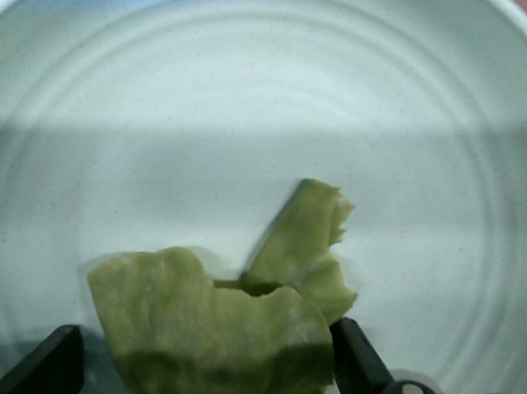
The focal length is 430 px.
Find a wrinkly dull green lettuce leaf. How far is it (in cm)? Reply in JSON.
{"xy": [207, 355], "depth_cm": 12.0}
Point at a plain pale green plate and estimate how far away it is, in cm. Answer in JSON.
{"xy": [204, 57], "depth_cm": 12.0}
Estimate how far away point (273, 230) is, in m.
0.13
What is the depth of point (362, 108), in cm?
12.4
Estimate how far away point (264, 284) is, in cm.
12.9
